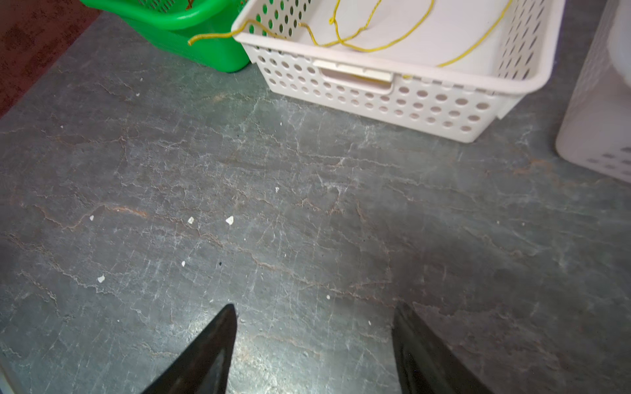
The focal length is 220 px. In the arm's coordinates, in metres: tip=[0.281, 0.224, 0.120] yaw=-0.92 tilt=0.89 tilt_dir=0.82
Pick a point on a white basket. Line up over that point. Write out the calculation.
White basket: at (376, 102)
Where the gripper would land: (338, 307)
Gap right in the picture ≈ 0.048 m
Gap up in the picture ≈ 0.171 m
Picture right, in the arm's axes = (cos(yaw), sin(yaw)) = (cos(-0.92), sin(-0.92)) = (0.606, -0.796)
Picture up, in the arm's axes = (-sin(yaw), cos(yaw)) = (0.796, 0.606)
Move = gap right * picture right + gap up * picture up = 0.048 * (0.606, -0.796) + 0.171 * (0.796, 0.606) = (0.165, 0.065) m
Goal = tip + move = (0.281, 0.224) + (0.165, 0.065) = (0.446, 0.289) m
Distance to move = sqrt(0.165^2 + 0.065^2) = 0.177 m
Lined up before moving (within 0.02 m)? 0.177 >= 0.02, so no
